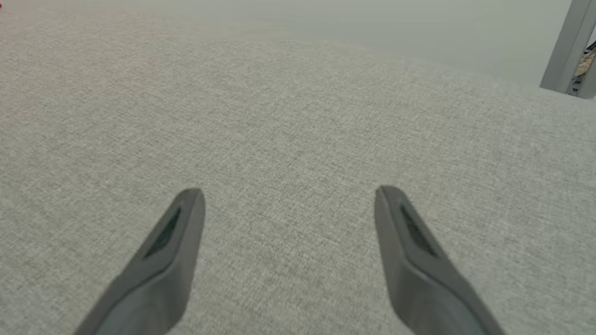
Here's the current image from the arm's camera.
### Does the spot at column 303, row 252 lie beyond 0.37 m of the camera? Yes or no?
No.

